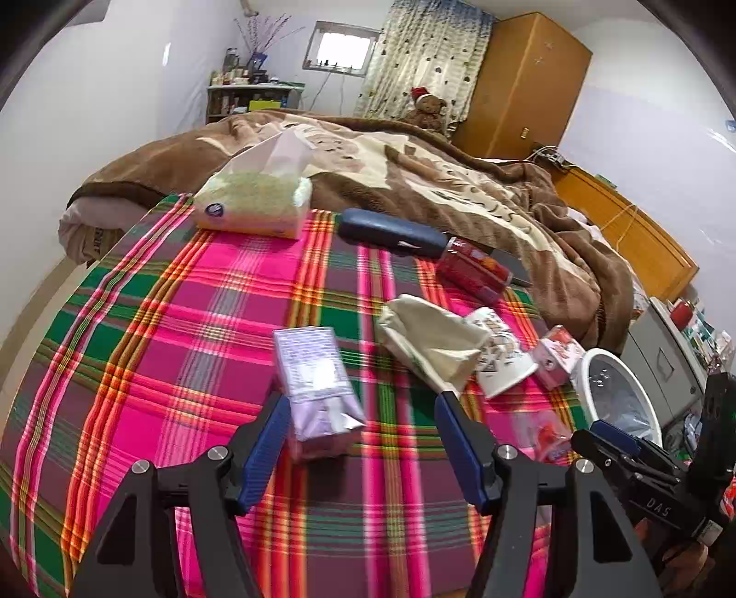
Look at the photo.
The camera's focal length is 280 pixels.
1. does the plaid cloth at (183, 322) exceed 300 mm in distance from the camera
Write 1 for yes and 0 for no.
0
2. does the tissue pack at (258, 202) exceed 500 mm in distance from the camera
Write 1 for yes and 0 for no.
0
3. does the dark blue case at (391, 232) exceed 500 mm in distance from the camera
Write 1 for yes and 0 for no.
0
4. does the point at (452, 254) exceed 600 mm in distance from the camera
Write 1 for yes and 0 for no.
0
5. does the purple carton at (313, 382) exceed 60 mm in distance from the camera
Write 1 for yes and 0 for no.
1
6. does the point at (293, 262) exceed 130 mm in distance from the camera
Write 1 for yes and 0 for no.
1
